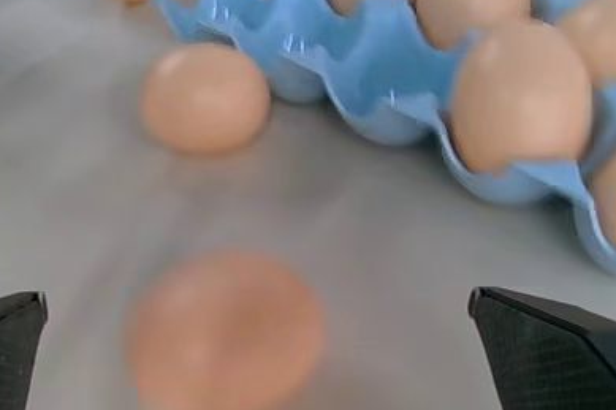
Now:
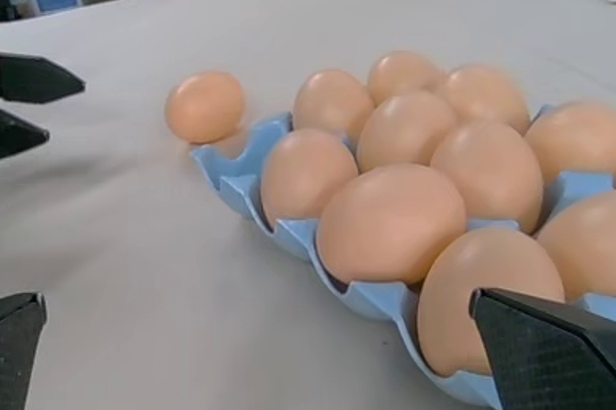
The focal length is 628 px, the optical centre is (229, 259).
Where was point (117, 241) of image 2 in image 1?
[78, 106]
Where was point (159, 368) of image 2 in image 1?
[175, 218]
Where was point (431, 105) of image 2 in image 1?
out of view
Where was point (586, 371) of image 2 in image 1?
on the gripper
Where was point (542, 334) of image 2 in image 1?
on the gripper
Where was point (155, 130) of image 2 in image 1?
out of view
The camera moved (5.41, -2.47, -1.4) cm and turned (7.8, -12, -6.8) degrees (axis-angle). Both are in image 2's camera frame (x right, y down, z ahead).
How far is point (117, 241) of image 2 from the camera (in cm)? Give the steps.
In image 1: (78, 106)
Lens distortion: small
Corrected for the turn = (78, 106) rotated by (-7.8, 12, 6.8) degrees = (227, 189)
Shift in x = 227 - 117 = 110 px
Pixels from centre = 227 - 229 = -2 px
Depth = (focal length * move right - pixels from centre * move ahead) / shift = (628 * 5.41 - (-2) * (-1.4)) / 110 = (3397.48 - 2.8) / 110 = 3394.68 / 110 = 30.9 cm
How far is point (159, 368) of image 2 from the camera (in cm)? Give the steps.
In image 1: (175, 218)
Lens distortion: small
Corrected for the turn = (175, 218) rotated by (-7.8, 12, 6.8) degrees = (307, 305)
Shift in x = 307 - 159 = 148 px
Pixels from centre = 307 - 229 = 78 px
Depth = (focal length * move right - pixels from centre * move ahead) / shift = (628 * 5.41 - 78 * (-1.4)) / 148 = (3397.48 - (-109.2)) / 148 = 3506.68 / 148 = 23.7 cm
